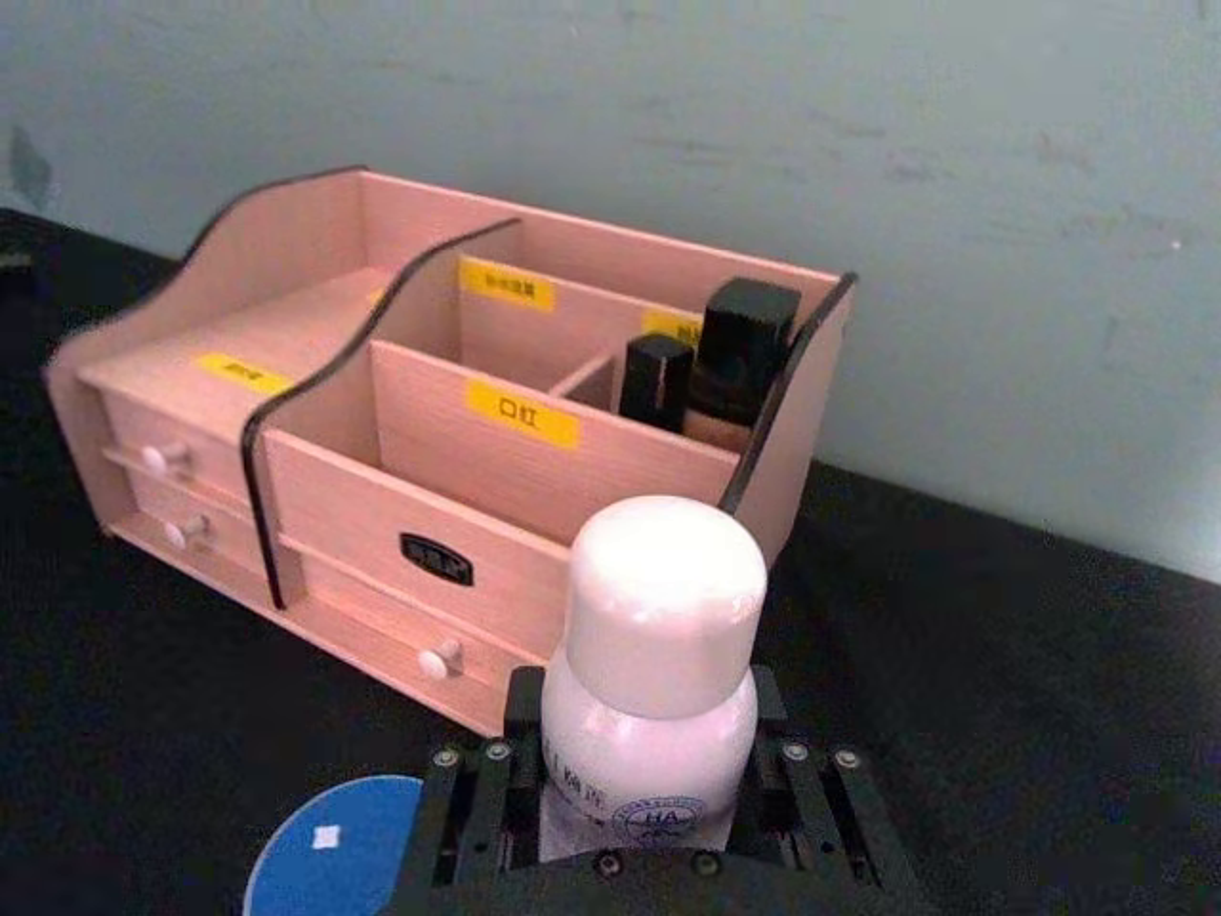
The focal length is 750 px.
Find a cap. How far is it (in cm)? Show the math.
Position in the image: (668, 577)
Edges: (659, 715), (673, 496)
Size in pixels = √((673 - 659)² + (715 - 496)²) = 219 px
Physical size ≈ 3.8 cm
Distance = focal length · physical size / size in pixels = 750 · 3.8 / 219 = 13.0 cm
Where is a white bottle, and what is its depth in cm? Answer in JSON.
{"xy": [651, 714], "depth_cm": 12.7}
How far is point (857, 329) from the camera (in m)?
0.421
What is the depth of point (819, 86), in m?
0.373
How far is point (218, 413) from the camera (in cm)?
28.9
